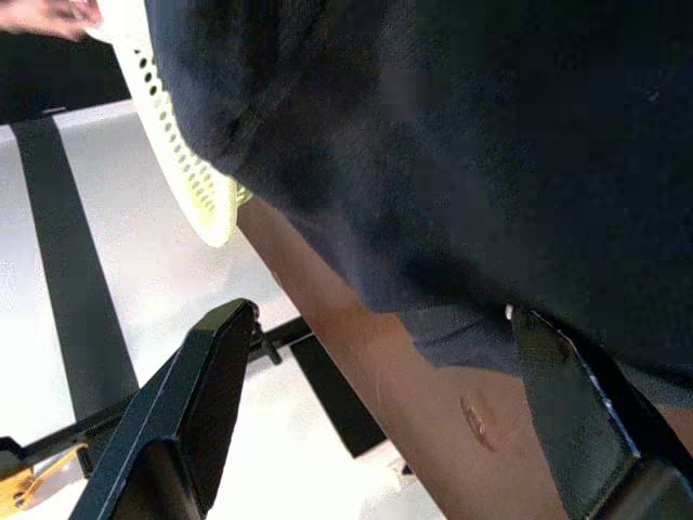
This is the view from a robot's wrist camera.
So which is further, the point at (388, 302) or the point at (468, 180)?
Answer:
point at (388, 302)
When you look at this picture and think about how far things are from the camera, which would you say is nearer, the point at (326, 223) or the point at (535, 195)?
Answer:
point at (535, 195)
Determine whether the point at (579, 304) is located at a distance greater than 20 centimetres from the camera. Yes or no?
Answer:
No.
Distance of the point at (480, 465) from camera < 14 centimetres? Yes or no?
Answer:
No.
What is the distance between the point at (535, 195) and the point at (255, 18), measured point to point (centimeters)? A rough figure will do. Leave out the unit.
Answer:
5
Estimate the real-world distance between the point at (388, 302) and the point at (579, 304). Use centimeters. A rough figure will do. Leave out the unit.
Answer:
5
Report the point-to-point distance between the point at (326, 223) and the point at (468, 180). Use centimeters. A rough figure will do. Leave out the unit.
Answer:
4
